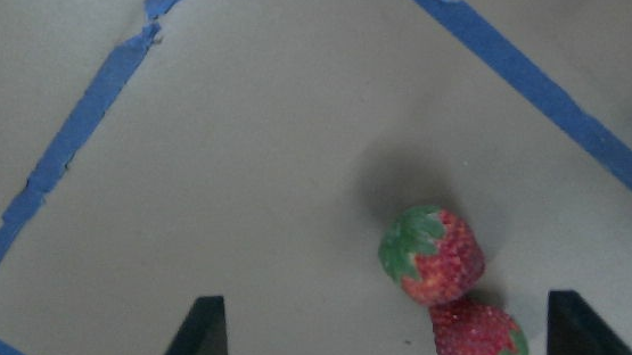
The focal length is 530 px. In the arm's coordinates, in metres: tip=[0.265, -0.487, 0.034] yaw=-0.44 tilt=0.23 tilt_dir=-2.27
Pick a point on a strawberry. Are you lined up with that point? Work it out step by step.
Strawberry: pixel (431, 255)
Spot straight below the gripper: (383, 273)
Gap right in the image ≈ 0.015 m
Gap up in the image ≈ 0.010 m
Image right, in the arm's axes = (cos(yaw), sin(yaw)) = (cos(-0.44), sin(-0.44)) = (0.905, -0.426)
Image up, in the arm's axes = (-sin(yaw), cos(yaw)) = (0.426, 0.905)
Move = gap right × image right + gap up × image up = 0.015 × (0.905, -0.426) + 0.010 × (0.426, 0.905) = (0.018, 0.003) m
Target = tip + move = (0.265, -0.487) + (0.018, 0.003) = (0.283, -0.484) m
Length of the move = √(0.018² + 0.003²) = 0.018 m
Lined up (within 0.02 m)? 0.018 < 0.02, so yes
